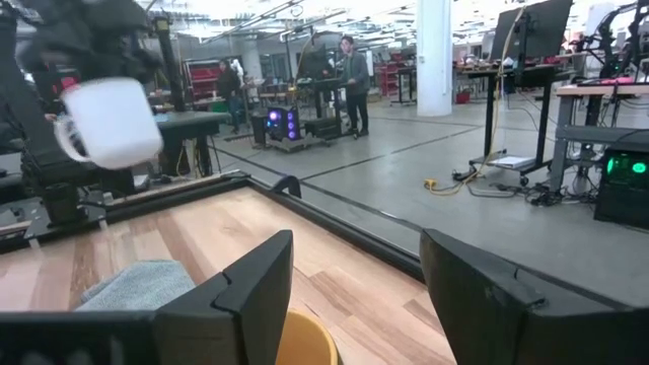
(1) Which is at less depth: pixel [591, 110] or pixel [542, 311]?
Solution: pixel [542, 311]
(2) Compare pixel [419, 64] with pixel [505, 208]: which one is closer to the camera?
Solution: pixel [505, 208]
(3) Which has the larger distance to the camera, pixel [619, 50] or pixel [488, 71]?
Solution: pixel [488, 71]
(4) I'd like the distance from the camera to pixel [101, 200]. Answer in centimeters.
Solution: 71
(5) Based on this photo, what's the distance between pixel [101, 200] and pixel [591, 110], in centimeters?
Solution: 298
